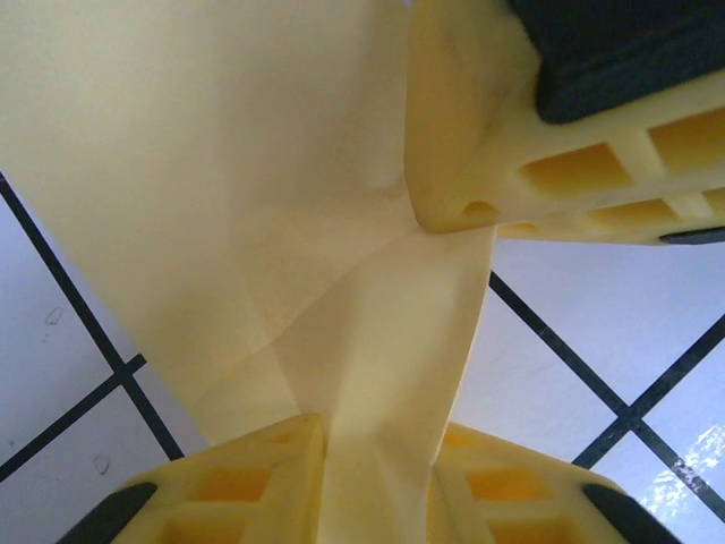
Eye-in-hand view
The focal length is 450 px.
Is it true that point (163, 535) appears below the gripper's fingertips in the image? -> yes
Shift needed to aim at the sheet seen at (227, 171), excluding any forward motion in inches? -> 1.7 to the left, then 1.5 up
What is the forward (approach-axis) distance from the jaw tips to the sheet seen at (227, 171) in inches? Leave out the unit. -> 2.9
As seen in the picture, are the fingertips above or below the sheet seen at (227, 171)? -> below
